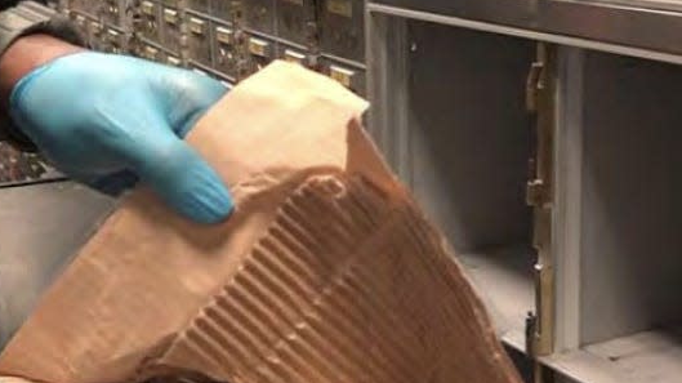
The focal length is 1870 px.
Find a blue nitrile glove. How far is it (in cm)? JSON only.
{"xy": [124, 127], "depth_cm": 114.7}
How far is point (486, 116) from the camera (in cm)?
184.5
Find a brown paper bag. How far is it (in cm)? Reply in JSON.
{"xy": [254, 329], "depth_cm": 104.3}
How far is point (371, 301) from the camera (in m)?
1.04
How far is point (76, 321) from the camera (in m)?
1.09
